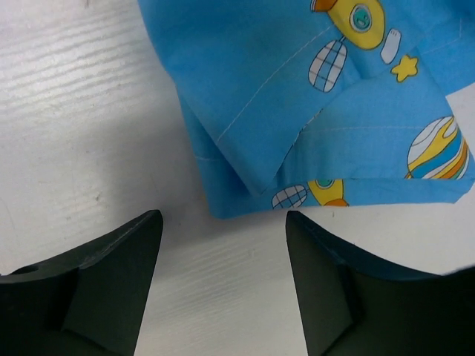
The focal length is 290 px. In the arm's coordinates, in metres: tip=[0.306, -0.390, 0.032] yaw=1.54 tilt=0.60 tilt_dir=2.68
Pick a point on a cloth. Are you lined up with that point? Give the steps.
Cloth: at (314, 103)
Going straight down, the gripper lands at: (223, 214)
Offset right in the image ≈ 0.042 m
Offset up in the image ≈ 0.055 m
Image right, in the arm's axes = (cos(yaw), sin(yaw)) = (cos(1.54), sin(1.54)) = (0.031, 1.000)
Image up, in the arm's axes = (-sin(yaw), cos(yaw)) = (-1.000, 0.031)
Move = offset right · image right + offset up · image up = 0.042 · (0.031, 1.000) + 0.055 · (-1.000, 0.031) = (-0.054, 0.044) m
Target = tip + move = (0.306, -0.390) + (-0.054, 0.044) = (0.252, -0.346) m
Length of the move = √((-0.054)² + 0.044²) = 0.070 m
Lined up (within 0.02 m)? 0.070 ≥ 0.02, so no
